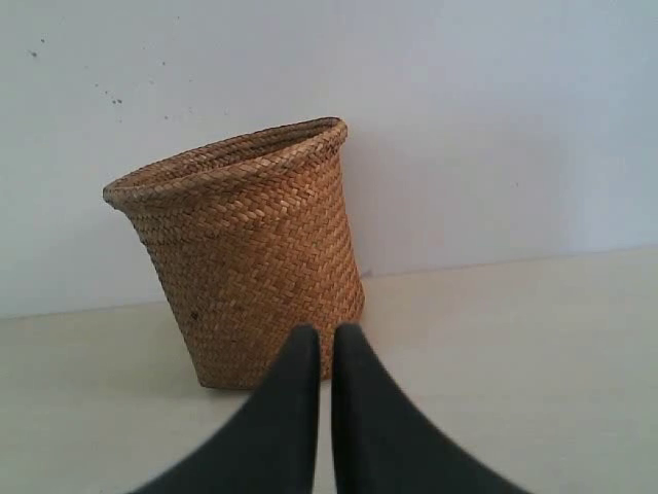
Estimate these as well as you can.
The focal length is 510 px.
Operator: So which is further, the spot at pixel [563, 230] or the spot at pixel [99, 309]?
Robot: The spot at pixel [99, 309].
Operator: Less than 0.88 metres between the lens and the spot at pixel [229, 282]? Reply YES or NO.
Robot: YES.
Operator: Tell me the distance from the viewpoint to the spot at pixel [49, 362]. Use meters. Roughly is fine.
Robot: About 0.75 metres.
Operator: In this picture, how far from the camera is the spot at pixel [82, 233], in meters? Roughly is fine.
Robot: About 0.83 metres.
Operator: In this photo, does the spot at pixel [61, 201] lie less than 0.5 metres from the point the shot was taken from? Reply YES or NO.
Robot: NO.
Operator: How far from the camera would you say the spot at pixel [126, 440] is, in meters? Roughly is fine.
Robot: About 0.52 metres.
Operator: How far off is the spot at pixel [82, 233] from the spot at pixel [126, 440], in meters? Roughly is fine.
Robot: About 0.42 metres.
